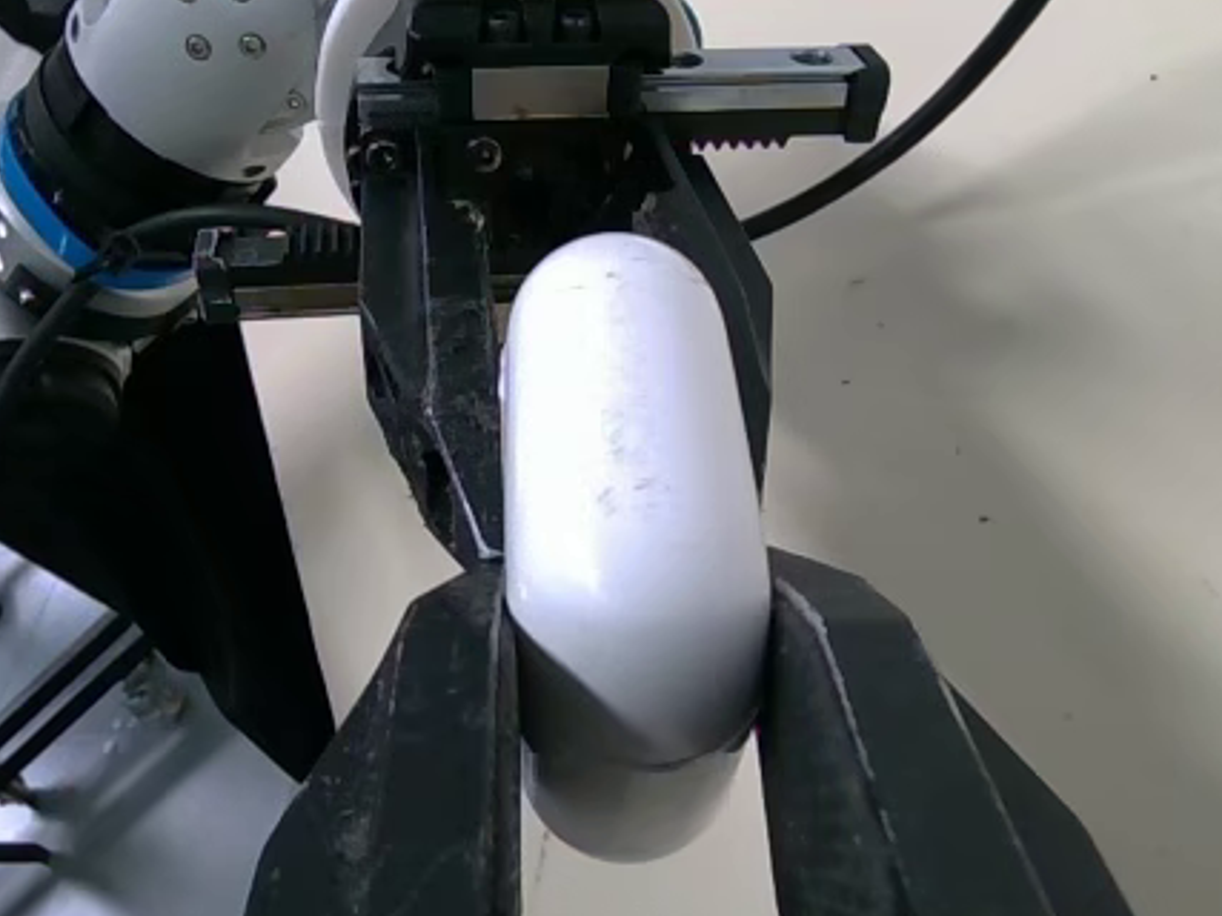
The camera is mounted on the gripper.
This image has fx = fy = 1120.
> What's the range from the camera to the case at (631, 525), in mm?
approx. 83 mm
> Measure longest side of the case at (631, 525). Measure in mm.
approx. 56 mm
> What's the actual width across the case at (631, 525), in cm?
approx. 2.0 cm
